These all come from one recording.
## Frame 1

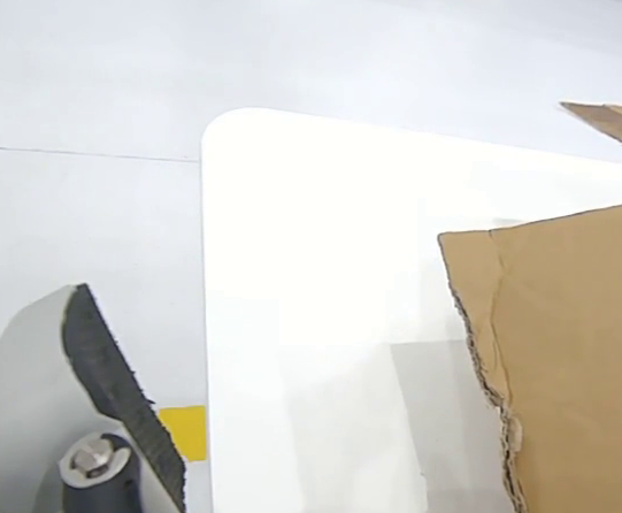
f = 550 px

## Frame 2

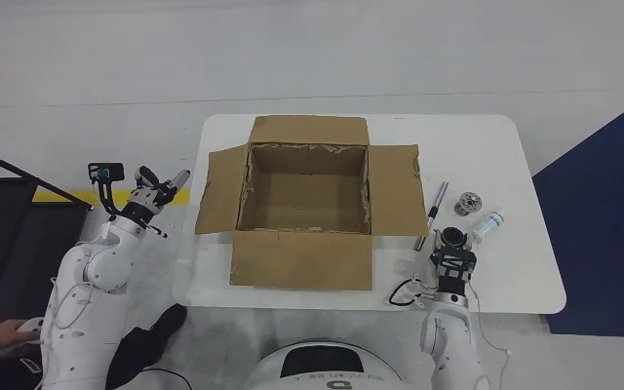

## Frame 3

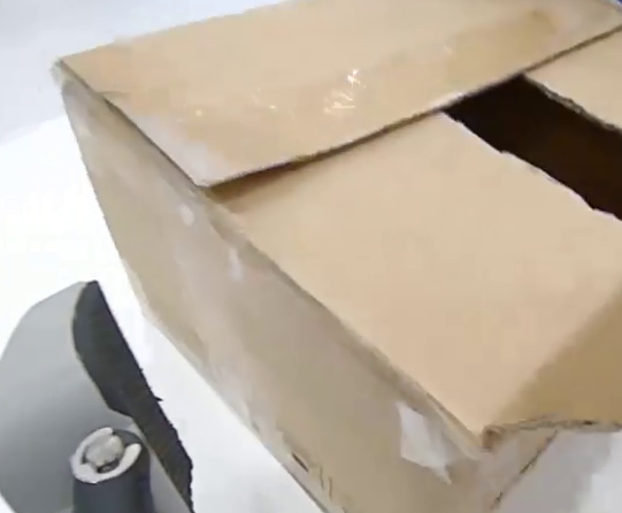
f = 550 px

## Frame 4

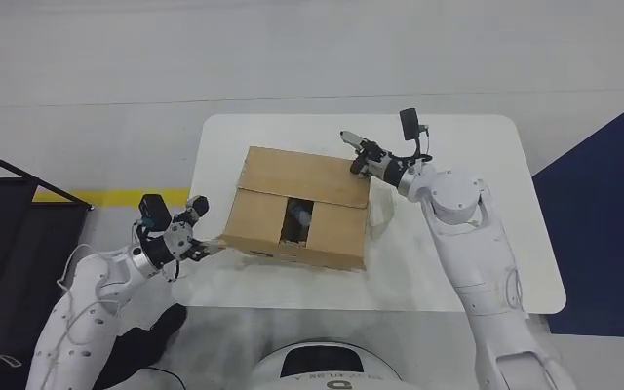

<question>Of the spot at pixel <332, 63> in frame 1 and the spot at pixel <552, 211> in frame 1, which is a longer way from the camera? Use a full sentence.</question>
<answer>Of the spot at pixel <332, 63> in frame 1 and the spot at pixel <552, 211> in frame 1, the camera is farther from the spot at pixel <332, 63> in frame 1.</answer>
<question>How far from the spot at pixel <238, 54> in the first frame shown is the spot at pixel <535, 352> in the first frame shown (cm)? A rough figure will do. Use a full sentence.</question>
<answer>Going straight from the spot at pixel <535, 352> in the first frame shown to the spot at pixel <238, 54> in the first frame shown covers 154 cm.</answer>
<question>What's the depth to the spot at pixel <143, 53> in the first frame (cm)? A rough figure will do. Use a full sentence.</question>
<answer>The distance between the lens and the spot at pixel <143, 53> in the first frame is 150 cm.</answer>
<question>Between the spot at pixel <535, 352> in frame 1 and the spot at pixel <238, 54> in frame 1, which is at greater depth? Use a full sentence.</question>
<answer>Comparing the spot at pixel <238, 54> in frame 1 and the spot at pixel <535, 352> in frame 1, the more distant object is the spot at pixel <238, 54> in frame 1.</answer>
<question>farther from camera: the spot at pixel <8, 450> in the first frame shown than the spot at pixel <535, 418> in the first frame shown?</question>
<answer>no</answer>
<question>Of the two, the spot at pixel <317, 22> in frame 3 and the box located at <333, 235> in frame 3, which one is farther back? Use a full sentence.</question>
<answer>Of the spot at pixel <317, 22> in frame 3 and the box located at <333, 235> in frame 3, the one farther from the camera is the spot at pixel <317, 22> in frame 3.</answer>
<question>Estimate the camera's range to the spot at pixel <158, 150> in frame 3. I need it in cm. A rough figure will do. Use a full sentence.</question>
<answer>Judging by eye, the spot at pixel <158, 150> in frame 3 is 20 cm from the camera.</answer>
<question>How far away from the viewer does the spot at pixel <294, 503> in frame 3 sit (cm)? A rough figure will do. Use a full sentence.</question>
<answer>Judging by eye, the spot at pixel <294, 503> in frame 3 is 27 cm from the camera.</answer>
